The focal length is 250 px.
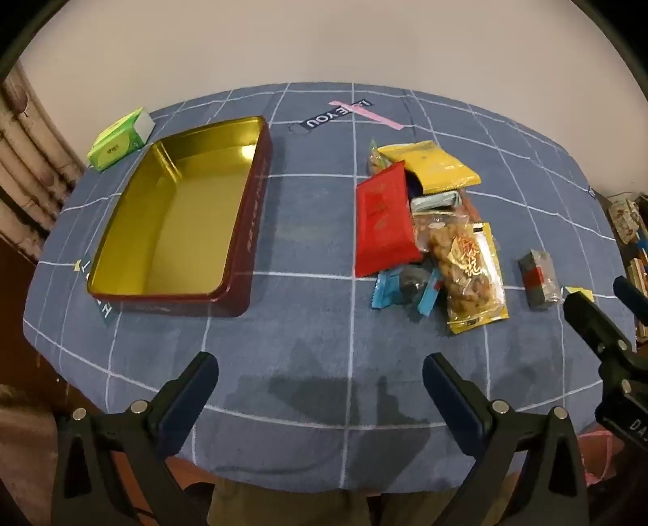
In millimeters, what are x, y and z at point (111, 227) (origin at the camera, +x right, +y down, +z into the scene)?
(-236, -59, 204)

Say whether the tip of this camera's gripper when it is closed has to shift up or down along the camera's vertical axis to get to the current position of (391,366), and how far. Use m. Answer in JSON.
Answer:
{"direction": "down", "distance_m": 0.034}

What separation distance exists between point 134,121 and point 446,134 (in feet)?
1.803

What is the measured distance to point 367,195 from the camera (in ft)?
0.756

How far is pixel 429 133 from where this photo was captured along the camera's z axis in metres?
0.299

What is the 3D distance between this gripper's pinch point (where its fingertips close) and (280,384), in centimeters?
7.5

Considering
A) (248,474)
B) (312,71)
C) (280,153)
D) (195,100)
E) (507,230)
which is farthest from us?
(195,100)

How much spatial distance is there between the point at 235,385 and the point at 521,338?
0.267 metres

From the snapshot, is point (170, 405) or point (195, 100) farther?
point (195, 100)

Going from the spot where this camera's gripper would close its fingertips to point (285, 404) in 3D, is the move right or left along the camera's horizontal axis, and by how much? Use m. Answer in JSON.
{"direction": "left", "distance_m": 0.026}

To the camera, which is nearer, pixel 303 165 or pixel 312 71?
pixel 303 165

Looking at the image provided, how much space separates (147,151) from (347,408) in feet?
1.258

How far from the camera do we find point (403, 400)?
0.170 meters

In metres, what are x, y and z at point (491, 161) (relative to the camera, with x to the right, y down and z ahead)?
(0.260, -0.179, 0.278)

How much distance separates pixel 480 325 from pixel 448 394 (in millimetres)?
146

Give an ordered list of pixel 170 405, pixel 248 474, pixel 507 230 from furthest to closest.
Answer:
pixel 507 230 → pixel 248 474 → pixel 170 405

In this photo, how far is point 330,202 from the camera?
25.0cm

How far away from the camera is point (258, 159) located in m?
0.228

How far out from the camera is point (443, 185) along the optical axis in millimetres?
198

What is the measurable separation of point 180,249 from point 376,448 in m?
0.264

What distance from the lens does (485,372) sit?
0.562 ft

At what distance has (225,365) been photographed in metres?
0.187

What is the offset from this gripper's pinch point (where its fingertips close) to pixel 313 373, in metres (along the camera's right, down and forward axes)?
(-0.004, 0.038, 0.053)

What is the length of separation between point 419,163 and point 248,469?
30.8 cm

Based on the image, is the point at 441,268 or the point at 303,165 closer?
the point at 441,268

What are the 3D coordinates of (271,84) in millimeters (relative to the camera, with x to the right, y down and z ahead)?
(-98, -398, 386)

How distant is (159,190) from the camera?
10.90 inches
